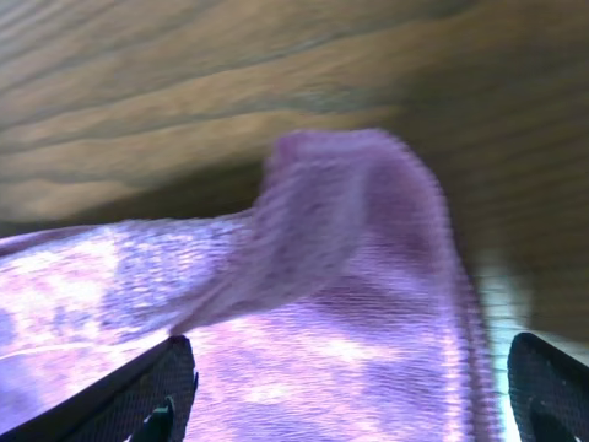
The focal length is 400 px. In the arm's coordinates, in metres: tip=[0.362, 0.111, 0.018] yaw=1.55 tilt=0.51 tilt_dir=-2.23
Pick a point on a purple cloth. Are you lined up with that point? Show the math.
Purple cloth: pixel (313, 290)
Spot straight below the gripper: (381, 326)
Gap right in the picture ≈ -0.023 m
Gap up in the picture ≈ 0.008 m
Picture right, in the arm's axes = (cos(yaw), sin(yaw)) = (cos(1.55), sin(1.55)) = (0.021, 1.000)
Picture up, in the arm's axes = (-sin(yaw), cos(yaw)) = (-1.000, 0.021)
Move = gap right · picture right + gap up · picture up = -0.023 · (0.021, 1.000) + 0.008 · (-1.000, 0.021) = (-0.008, -0.023) m
Target = tip + move = (0.362, 0.111) + (-0.008, -0.023) = (0.354, 0.088) m
Distance to move = √((-0.008)² + (-0.023)²) = 0.024 m
Lined up (within 0.02 m)? 0.024 ≥ 0.02, so no
